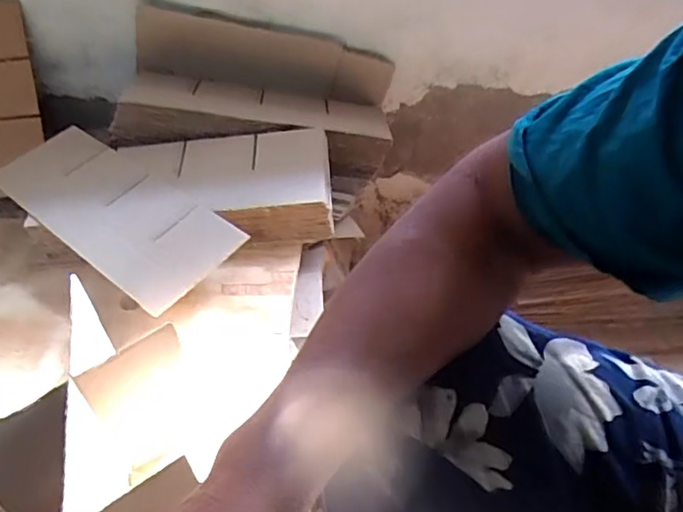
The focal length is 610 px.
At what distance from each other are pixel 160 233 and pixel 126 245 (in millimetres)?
40

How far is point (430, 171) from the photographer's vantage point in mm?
1014

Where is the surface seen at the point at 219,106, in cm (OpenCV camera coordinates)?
(-15.9, -19.3, 78.0)

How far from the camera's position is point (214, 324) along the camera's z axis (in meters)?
0.630

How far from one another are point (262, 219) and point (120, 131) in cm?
24.2

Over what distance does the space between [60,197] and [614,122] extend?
0.614 metres

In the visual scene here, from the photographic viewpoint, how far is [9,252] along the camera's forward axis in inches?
27.96

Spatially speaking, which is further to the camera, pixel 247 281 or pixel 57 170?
pixel 57 170

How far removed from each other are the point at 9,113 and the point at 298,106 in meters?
0.403

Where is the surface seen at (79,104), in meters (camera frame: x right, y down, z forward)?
(-0.394, -0.228, 0.886)

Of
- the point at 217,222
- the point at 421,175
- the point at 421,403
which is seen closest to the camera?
the point at 421,403

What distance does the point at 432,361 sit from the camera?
32.7cm

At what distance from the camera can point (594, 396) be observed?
34.8cm

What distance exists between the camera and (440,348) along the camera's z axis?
0.327m

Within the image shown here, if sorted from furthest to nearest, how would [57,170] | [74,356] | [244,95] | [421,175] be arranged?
[421,175] → [244,95] → [57,170] → [74,356]

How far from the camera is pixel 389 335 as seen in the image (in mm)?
321

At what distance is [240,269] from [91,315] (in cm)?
20.2

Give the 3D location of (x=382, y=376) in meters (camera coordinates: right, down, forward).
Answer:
(0.021, 0.064, 0.324)

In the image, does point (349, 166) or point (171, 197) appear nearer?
point (171, 197)

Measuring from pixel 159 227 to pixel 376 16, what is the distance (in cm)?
48.0

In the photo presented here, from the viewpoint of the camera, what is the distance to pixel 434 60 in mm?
876

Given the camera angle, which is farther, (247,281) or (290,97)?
(290,97)

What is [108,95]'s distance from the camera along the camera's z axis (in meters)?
0.864
